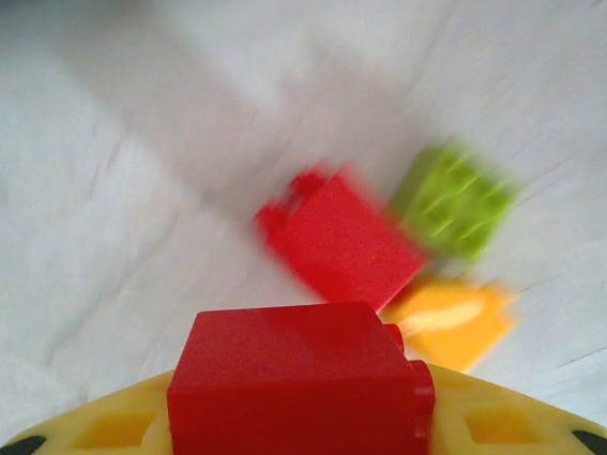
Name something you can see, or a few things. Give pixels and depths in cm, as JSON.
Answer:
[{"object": "small red studded plastic brick", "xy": [298, 399], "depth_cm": 5.7}, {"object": "lime green brick", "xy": [453, 201], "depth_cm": 13.7}, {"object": "yellow-orange brick", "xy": [453, 327], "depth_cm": 12.9}]

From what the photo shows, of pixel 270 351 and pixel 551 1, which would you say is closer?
pixel 270 351

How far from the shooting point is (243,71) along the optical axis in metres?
0.140

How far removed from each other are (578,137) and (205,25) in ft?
0.492

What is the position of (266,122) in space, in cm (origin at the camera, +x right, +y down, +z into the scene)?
(-1.3, -3.6, 14.3)

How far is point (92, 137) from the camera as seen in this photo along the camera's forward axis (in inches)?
5.21

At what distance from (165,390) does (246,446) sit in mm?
26

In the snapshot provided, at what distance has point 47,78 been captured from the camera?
5.05 inches

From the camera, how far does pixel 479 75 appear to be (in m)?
0.158

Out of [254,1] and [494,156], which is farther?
[494,156]

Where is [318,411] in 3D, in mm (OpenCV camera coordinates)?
(2, 25, 58)

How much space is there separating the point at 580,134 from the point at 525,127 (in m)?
0.026

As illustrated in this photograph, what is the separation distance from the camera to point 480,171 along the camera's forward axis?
0.138m

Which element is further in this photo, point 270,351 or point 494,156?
point 494,156

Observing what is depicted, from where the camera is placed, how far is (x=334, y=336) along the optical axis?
7.2 cm

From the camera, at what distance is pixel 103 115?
0.132 meters

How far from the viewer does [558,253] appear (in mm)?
171

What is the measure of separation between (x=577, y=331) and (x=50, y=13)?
22.8 centimetres
